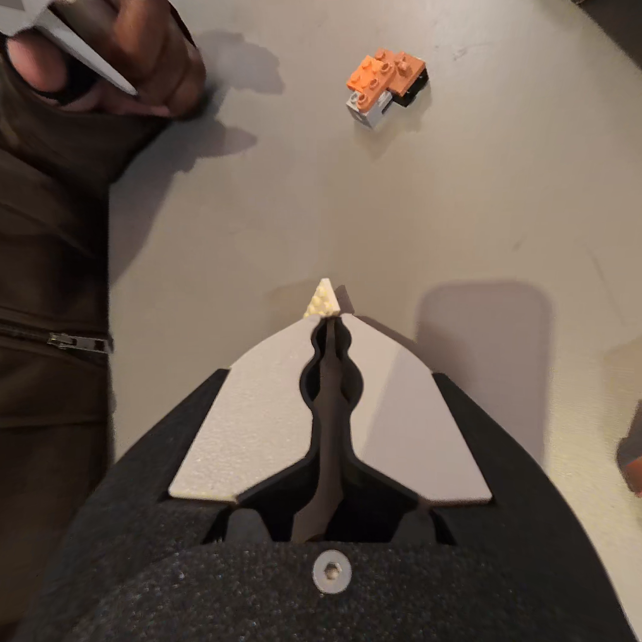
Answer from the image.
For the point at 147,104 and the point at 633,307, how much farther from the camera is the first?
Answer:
11.9 cm.
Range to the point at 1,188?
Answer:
23.1 cm.
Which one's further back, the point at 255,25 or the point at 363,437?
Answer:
The point at 255,25.
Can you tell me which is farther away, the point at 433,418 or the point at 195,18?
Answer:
The point at 195,18.
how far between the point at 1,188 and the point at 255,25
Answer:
20.2 cm.
